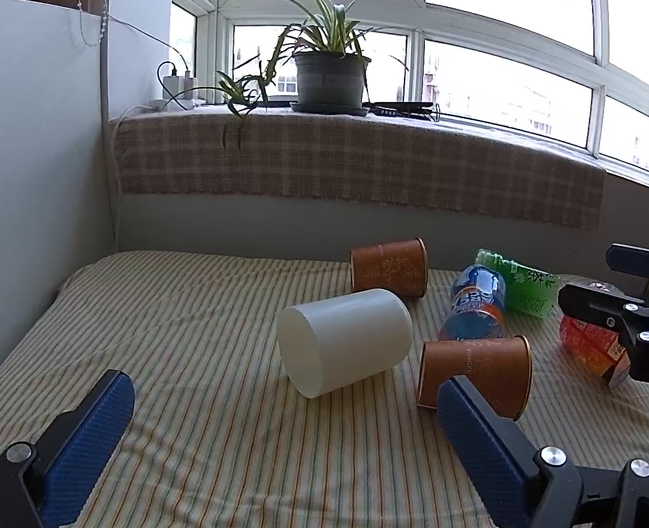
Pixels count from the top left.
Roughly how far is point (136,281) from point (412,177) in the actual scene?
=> 43.4 cm
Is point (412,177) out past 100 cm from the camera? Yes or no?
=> no
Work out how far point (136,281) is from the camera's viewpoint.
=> 42.0 cm
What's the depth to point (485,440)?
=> 7.9 cm
